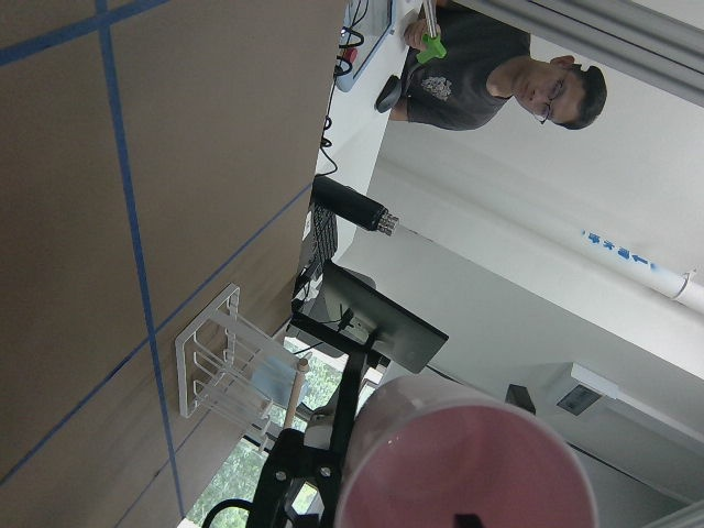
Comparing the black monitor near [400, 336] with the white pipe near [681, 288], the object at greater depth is the white pipe.
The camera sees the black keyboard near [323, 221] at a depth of 1.385 metres.
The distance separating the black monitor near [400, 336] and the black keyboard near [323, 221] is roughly 0.383 metres.
